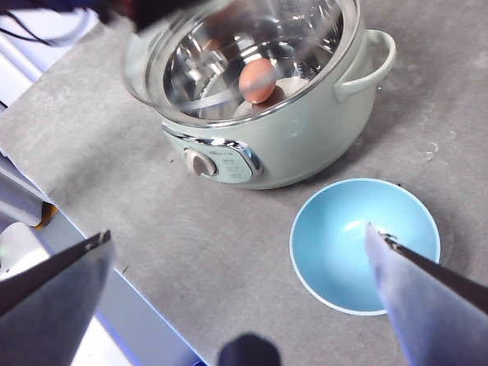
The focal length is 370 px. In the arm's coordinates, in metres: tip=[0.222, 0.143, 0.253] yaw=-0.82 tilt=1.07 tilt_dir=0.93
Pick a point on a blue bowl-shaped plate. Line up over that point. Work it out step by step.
Blue bowl-shaped plate: at (330, 262)
Where the gripper would land: below the picture
Gap right in the picture ≈ 0.016 m
Gap up in the picture ≈ 0.086 m
Picture right, in the arm's axes = (cos(yaw), sin(yaw)) = (cos(-0.82), sin(-0.82)) = (0.682, -0.731)
Picture up, in the arm's axes = (-sin(yaw), cos(yaw)) = (0.731, 0.682)
Move = gap right × picture right + gap up × picture up = 0.016 × (0.682, -0.731) + 0.086 × (0.731, 0.682) = (0.074, 0.047) m
Goal = tip + move = (0.222, 0.143) + (0.074, 0.047) = (0.296, 0.190) m
Length of the move = √(0.074² + 0.047²) = 0.088 m
Lined up to begin with (within 0.02 m)? 0.088 ≥ 0.02, so no
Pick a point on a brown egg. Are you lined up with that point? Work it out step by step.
Brown egg: at (257, 80)
Where the gripper would land: below the picture
Gap right in the picture ≈ -0.029 m
Gap up in the picture ≈ 0.275 m
Picture right, in the arm's axes = (cos(yaw), sin(yaw)) = (cos(-0.82), sin(-0.82)) = (0.682, -0.731)
Picture up, in the arm's axes = (-sin(yaw), cos(yaw)) = (0.731, 0.682)
Move = gap right × picture right + gap up × picture up = -0.029 × (0.682, -0.731) + 0.275 × (0.731, 0.682) = (0.181, 0.209) m
Goal = tip + move = (0.222, 0.143) + (0.181, 0.209) = (0.403, 0.352) m
Length of the move = √(0.181² + 0.209²) = 0.276 m
Lined up (within 0.02 m)? 0.276 ≥ 0.02, so no
